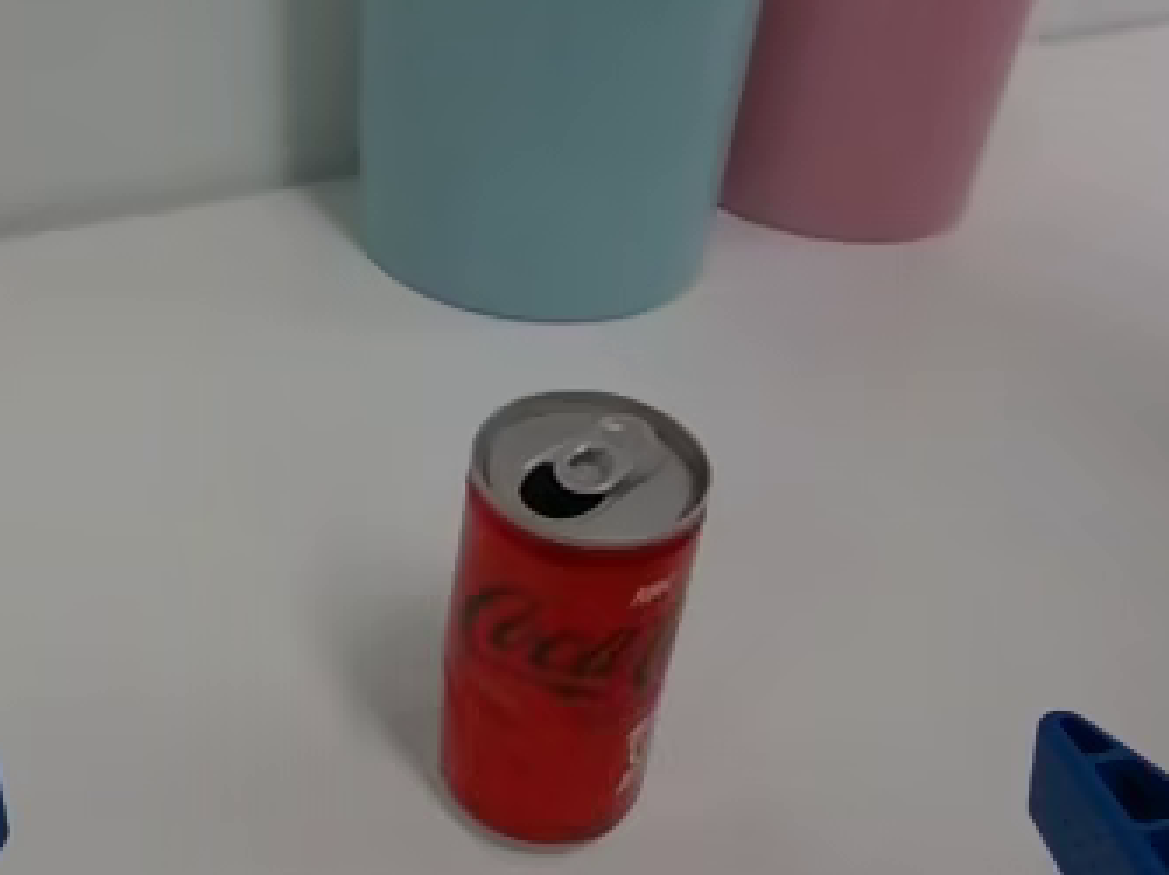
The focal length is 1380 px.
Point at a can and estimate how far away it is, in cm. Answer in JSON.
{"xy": [572, 568], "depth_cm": 28.2}
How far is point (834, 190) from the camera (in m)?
0.599
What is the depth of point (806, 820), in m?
0.345
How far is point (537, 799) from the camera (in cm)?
32.2
